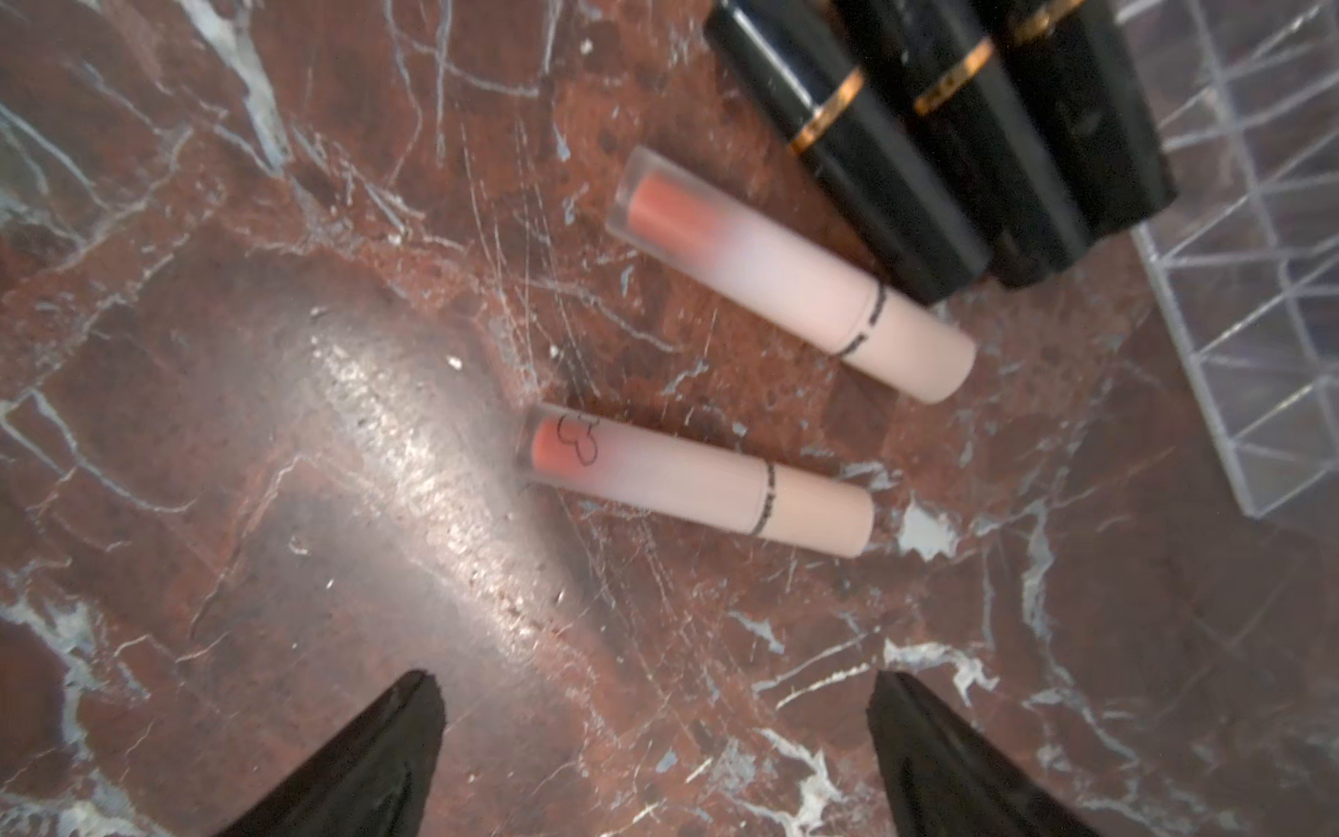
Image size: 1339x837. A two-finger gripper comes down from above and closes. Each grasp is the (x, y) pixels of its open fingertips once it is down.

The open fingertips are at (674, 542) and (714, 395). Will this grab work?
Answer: Yes

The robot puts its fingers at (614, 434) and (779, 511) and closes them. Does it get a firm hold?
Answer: No

